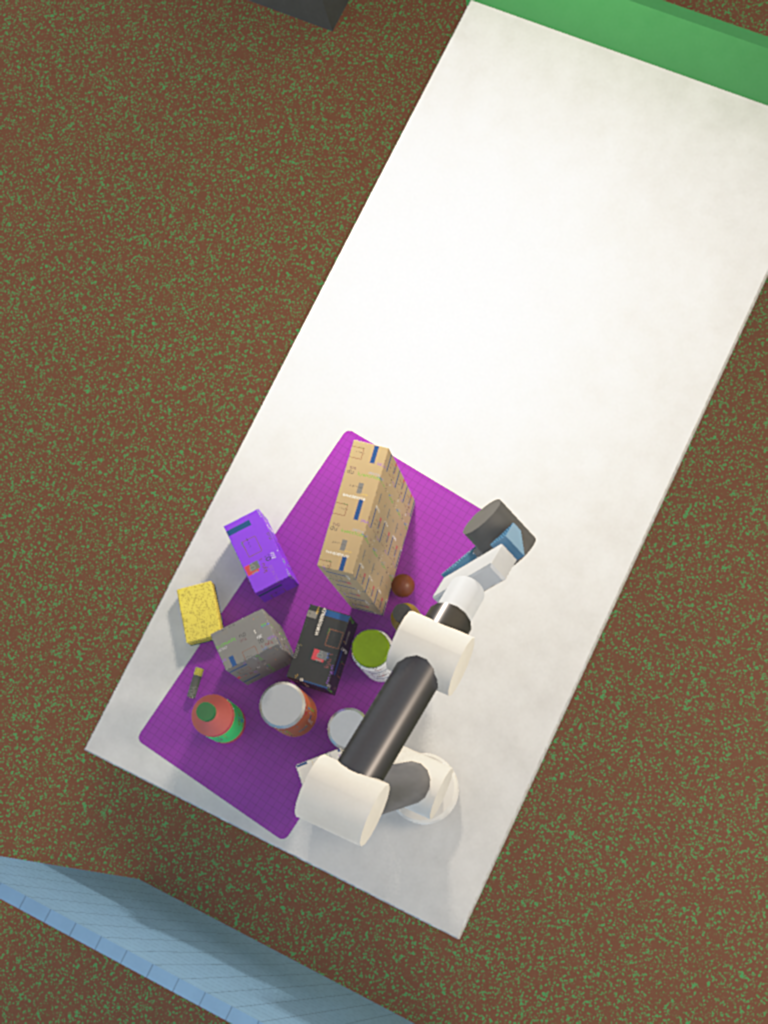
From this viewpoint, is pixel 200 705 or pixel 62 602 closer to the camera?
pixel 200 705

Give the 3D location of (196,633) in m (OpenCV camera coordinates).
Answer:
(-0.312, 0.202, 2.785)

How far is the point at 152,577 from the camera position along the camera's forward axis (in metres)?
3.571

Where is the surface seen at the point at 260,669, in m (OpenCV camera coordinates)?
(-0.201, 0.256, 2.722)

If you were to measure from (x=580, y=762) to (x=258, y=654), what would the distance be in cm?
96.0

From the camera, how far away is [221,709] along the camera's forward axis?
2657 millimetres

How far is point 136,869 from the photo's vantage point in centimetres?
341.5

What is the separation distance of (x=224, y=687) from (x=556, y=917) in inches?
36.29

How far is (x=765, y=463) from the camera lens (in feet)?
11.289

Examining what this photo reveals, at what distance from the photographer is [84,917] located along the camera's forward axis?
2.446 meters

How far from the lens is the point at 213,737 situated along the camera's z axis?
8.798ft

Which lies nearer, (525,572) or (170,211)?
(525,572)

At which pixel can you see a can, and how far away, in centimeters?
(288,709), 264.4 centimeters

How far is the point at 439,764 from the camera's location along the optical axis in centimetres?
255.0

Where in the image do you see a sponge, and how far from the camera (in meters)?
(199, 612), 2.793 meters

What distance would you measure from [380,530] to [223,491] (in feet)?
1.279

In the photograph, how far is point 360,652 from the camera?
262.7 centimetres

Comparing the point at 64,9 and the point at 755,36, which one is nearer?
the point at 755,36

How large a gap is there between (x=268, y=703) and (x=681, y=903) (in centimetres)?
106.4
